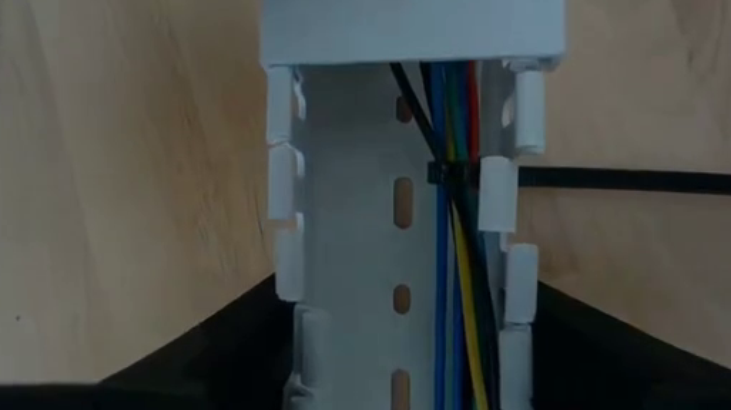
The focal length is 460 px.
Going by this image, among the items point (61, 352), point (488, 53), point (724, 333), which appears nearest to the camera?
point (488, 53)

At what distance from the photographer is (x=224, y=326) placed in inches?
2.85

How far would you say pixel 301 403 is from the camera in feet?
0.275

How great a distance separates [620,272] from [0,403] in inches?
5.18

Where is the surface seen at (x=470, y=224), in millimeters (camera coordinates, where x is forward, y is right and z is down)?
(94, 21, 4)

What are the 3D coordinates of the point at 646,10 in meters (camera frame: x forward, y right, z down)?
(0.130, 0.079, -0.055)

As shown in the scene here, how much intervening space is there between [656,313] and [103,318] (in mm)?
160

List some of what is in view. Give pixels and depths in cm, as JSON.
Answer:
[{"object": "flat white cover", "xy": [412, 3], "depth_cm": 7.8}, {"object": "thin black plastic ziptie", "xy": [640, 181], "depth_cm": 12.3}]

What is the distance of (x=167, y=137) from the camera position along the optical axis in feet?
0.478

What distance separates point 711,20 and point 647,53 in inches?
0.75

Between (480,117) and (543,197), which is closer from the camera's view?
(480,117)

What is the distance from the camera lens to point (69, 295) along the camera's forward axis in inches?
5.62

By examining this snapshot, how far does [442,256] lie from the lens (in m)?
0.103

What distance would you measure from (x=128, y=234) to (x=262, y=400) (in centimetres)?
9.3

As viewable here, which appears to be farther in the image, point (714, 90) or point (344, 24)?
point (714, 90)

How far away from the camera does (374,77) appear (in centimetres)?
10.8

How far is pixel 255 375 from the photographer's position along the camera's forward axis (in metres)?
0.071

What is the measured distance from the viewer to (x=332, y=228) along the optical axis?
4.21 inches
